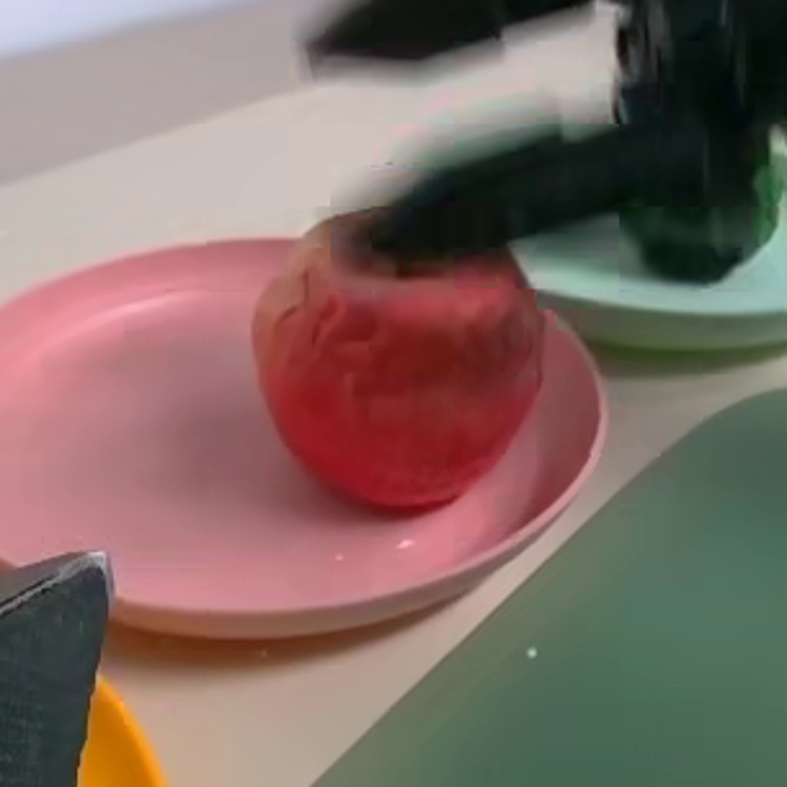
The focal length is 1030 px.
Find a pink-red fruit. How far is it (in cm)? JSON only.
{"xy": [398, 367], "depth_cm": 23.6}
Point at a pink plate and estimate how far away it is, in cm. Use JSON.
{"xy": [86, 432], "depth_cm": 30.2}
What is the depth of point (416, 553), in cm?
26.2
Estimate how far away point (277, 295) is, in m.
0.26
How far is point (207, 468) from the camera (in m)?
0.29
